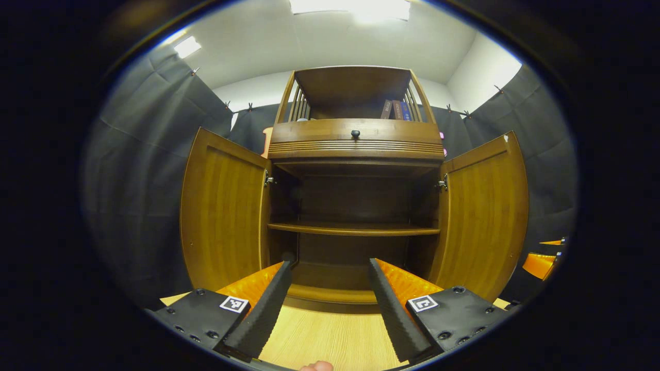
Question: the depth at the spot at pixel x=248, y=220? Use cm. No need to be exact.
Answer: 38 cm

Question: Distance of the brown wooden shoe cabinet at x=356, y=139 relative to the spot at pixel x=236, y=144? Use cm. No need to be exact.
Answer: 33 cm

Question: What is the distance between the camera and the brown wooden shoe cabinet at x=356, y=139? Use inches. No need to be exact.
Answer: 18 in

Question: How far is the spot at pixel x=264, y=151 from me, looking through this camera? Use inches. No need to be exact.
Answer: 41 in

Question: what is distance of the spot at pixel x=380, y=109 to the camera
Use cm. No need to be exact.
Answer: 82 cm

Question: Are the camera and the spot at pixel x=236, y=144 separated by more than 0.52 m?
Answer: no

